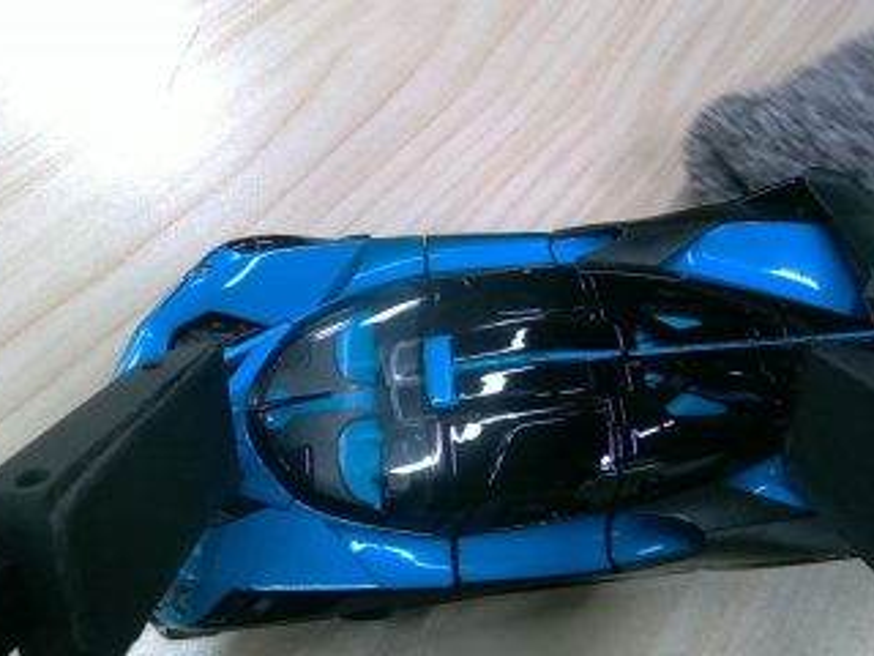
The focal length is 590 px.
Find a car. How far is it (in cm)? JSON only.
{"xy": [512, 394], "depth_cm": 8.7}
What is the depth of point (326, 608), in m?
0.084
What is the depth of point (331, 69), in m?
0.164
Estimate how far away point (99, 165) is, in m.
0.147
